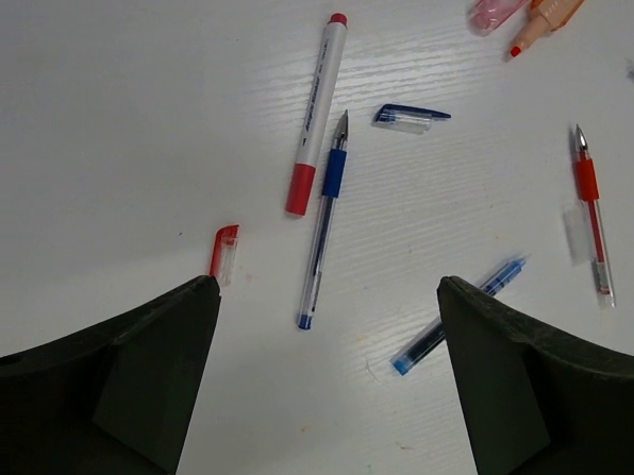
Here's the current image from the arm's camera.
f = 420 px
Relative to the red cap near (303, 173), is the gripper on the left side?
A: No B: Yes
A
Toward the red cap near (303, 173), how far does the blue pen near (336, 155) need to go in each camera direction: left/right, up/down, forward/back?
20 mm left, 12 mm down, 4 mm back.
